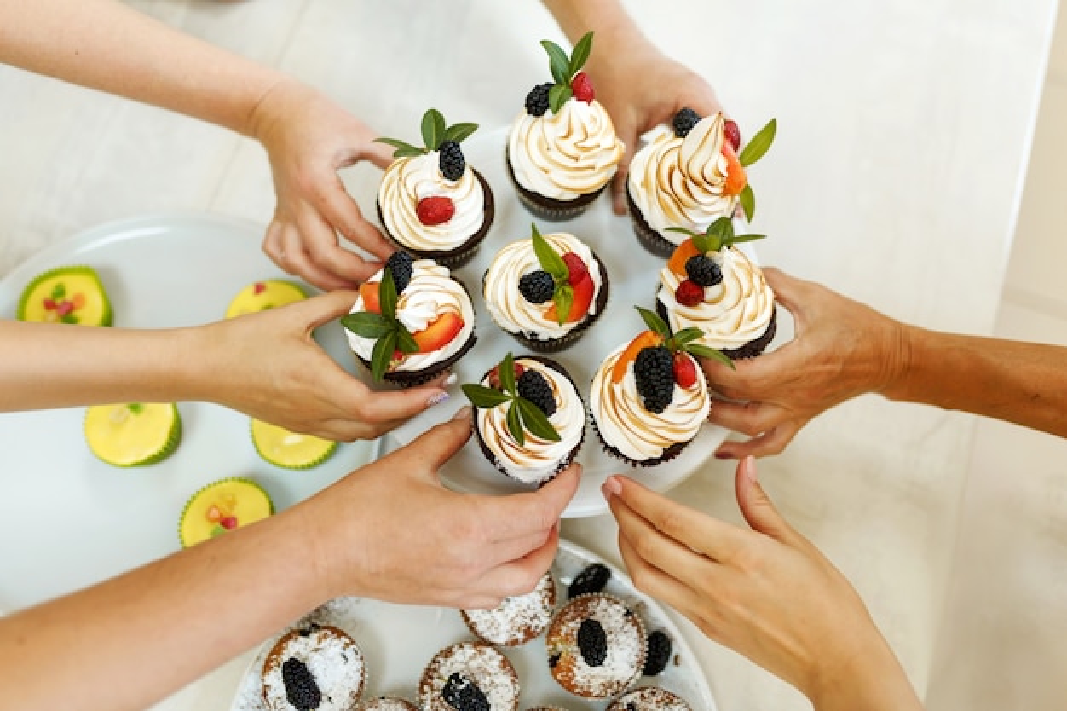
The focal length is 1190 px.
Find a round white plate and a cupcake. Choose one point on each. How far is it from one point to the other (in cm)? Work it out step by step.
Round white plate: pixel (578, 357), depth ≈ 70.3 cm
Cupcake: pixel (563, 140), depth ≈ 68.5 cm
Offset across the image ≈ 12.5 cm
Depth offset = 70.3 − 68.5 = 1.8 cm
Distance = √(offset across the image² + depth offset²) = √(12.5² + 1.8²) = 12.6 cm
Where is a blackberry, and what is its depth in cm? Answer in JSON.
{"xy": [655, 377], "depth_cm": 61.4}
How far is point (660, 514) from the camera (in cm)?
60.8
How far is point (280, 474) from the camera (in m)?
0.760
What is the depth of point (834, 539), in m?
0.769
